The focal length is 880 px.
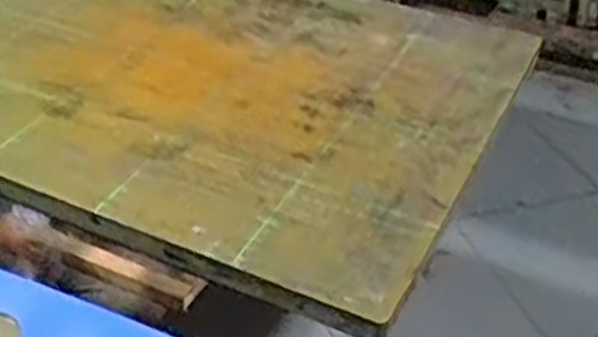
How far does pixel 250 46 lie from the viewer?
2.481ft

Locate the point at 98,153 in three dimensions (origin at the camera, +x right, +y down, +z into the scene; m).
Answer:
(-0.143, -0.011, 0.618)

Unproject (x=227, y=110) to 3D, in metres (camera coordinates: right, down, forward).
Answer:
(-0.054, -0.044, 0.671)

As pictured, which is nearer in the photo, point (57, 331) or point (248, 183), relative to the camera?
point (57, 331)

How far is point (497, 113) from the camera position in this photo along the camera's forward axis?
26.89 inches

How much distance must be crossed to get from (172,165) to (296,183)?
0.086 m

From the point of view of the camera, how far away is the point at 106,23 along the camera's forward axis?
2.614 ft

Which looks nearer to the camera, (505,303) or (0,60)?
(0,60)

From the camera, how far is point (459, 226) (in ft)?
6.348

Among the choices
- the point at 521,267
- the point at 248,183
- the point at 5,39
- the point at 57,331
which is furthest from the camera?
the point at 521,267

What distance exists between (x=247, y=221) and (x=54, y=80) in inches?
8.89

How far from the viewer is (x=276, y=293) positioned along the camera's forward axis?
1.740 ft

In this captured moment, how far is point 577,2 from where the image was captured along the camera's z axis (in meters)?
2.633

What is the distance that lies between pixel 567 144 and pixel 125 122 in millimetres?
1961

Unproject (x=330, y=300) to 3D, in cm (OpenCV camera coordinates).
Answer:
(1.8, 7.7, 51.7)

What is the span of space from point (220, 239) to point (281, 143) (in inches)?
4.75

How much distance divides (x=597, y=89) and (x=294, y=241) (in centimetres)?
195.8

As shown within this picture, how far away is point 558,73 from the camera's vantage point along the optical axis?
2.327 m

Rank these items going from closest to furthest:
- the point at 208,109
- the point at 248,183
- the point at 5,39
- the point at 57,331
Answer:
1. the point at 57,331
2. the point at 248,183
3. the point at 208,109
4. the point at 5,39

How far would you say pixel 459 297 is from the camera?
6.463 feet

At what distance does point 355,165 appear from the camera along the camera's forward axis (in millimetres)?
623

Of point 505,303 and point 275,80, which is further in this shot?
point 505,303

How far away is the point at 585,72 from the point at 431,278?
28.82 inches
